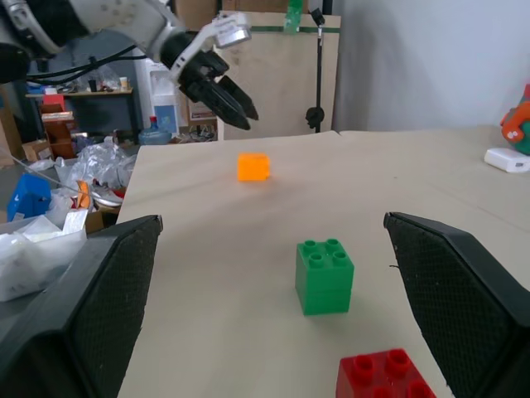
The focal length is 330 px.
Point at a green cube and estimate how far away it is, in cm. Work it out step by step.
Pixel: (325, 267)
Edges: (325, 242), (325, 313)
Apparent size = 313 - 242 = 71 px
Actual size ≈ 4.9 cm
Distance = focal length × actual size / apparent size = 330 × 4.9 / 71 = 22.8 cm
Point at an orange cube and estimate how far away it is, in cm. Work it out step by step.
Pixel: (252, 165)
Edges: (238, 167), (269, 167)
Apparent size = 269 - 238 = 31 px
Actual size ≈ 4.3 cm
Distance = focal length × actual size / apparent size = 330 × 4.3 / 31 = 45.8 cm
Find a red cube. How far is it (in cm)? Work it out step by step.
Pixel: (382, 375)
Edges: (339, 373), (419, 373)
Apparent size = 419 - 339 = 80 px
Actual size ≈ 3.4 cm
Distance = focal length × actual size / apparent size = 330 × 3.4 / 80 = 14.0 cm
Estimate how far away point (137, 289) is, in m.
0.08
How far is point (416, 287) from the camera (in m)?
0.09
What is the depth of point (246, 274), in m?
0.27
